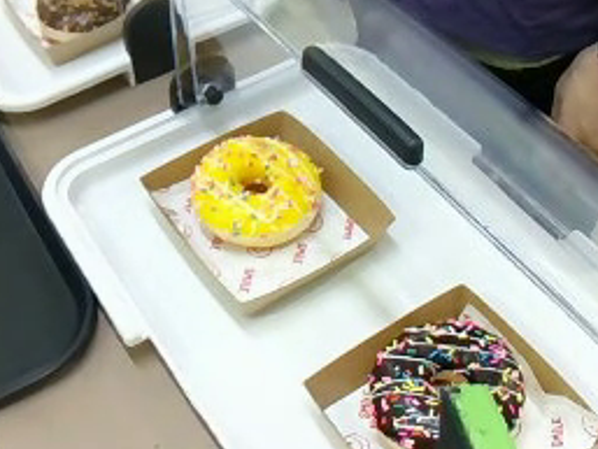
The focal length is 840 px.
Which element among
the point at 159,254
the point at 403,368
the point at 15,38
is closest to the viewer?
the point at 403,368

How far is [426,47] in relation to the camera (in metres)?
0.62

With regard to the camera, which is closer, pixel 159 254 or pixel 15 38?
pixel 159 254

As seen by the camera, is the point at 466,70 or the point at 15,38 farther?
the point at 15,38

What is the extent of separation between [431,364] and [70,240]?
10.48 inches

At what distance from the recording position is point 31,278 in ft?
1.93

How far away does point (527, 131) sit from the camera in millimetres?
590

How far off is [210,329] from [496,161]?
9.32 inches

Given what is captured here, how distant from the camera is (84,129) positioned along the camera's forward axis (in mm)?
687

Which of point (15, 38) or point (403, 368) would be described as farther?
point (15, 38)

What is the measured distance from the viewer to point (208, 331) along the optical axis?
556 mm

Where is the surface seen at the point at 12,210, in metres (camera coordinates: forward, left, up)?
(0.632, 0.223, 0.008)

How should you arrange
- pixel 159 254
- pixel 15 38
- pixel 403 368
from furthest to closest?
pixel 15 38 → pixel 159 254 → pixel 403 368

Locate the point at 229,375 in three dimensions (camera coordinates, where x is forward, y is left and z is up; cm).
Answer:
(53.4, 4.4, -9.7)

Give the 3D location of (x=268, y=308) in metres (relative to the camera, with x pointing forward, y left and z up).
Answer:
(0.565, 0.020, -0.057)

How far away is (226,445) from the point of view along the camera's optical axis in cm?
48.9

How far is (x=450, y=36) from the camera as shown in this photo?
0.76m

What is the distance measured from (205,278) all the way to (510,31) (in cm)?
35.6

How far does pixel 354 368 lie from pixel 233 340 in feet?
0.28

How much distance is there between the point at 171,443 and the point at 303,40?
0.31 m

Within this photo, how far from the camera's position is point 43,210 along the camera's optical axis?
2.038 feet

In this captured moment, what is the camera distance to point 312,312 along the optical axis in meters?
0.56

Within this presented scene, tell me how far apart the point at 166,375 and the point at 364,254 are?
16.2cm
